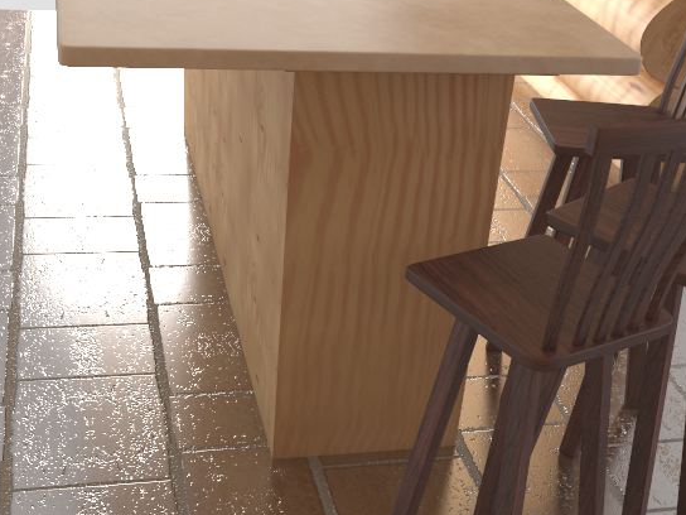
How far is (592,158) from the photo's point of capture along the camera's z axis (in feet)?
10.3

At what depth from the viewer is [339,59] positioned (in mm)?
2231

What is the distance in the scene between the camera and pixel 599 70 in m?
2.36

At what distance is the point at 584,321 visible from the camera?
205cm

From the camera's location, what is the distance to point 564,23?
2567 millimetres

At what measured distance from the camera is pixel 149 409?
3.25 metres

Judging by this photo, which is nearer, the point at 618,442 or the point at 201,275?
the point at 618,442

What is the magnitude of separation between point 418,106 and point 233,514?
1134mm

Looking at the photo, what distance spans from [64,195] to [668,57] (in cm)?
258

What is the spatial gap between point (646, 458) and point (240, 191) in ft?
5.00

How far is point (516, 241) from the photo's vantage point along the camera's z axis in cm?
246

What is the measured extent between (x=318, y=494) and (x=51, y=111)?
2.98 m

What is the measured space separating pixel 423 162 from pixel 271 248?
19.1 inches

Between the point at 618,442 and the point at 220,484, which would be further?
the point at 618,442

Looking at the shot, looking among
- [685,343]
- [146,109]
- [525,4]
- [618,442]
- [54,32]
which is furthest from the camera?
[54,32]

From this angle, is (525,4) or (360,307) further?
(360,307)

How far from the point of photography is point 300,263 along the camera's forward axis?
282cm

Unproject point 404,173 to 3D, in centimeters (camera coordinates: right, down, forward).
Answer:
(15, -20, 277)

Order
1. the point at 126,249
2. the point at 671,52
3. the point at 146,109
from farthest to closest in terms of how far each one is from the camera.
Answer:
the point at 146,109, the point at 671,52, the point at 126,249

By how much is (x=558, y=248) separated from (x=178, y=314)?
1.66 metres

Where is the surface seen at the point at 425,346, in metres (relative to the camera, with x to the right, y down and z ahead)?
(0.22, 0.24, 3.02)

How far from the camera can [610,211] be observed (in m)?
2.66

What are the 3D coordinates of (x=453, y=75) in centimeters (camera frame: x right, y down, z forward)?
(26, -43, 268)
